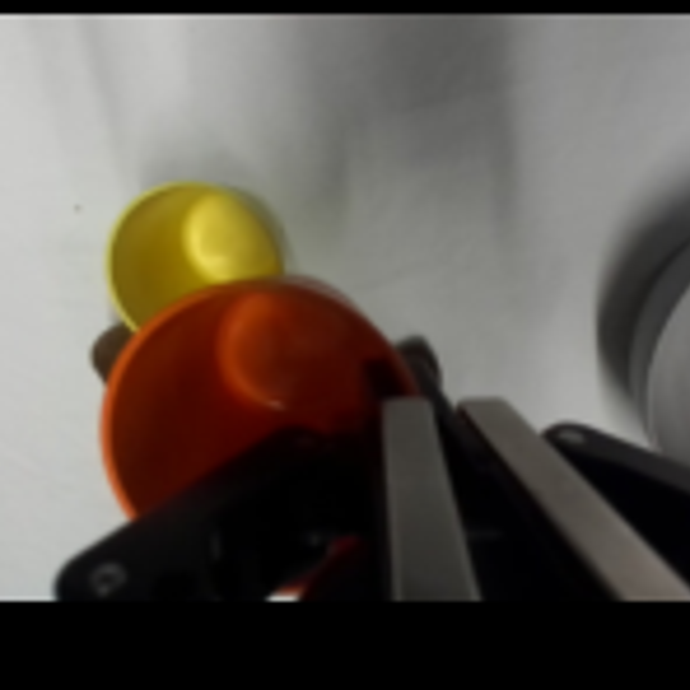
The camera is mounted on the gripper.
Find the distance between the spot at (519, 268) and the camera. A rough figure will do. Tell me briefly.
Answer: 31 cm from the camera.
depth of the spot at (575, 123)
A rough figure will do. Tell me briefly.
Answer: Roughly 29 cm from the viewpoint.
camera to the spot at (645, 81) distance pls
A rough figure will do. Tell me briefly.
Answer: Approximately 28 cm.
What's the depth of the spot at (174, 207) in this frame? A rough figure will do. Tell me briefly.
Answer: Estimated at 28 cm.
The spot at (645, 81) and the spot at (342, 132): distance? A rough figure will do. Tell me briefly.
Answer: They're about 15 cm apart.
distance from camera to the spot at (407, 123)? A rough figure will do. Tell me briefly.
Answer: The depth is 29 cm.
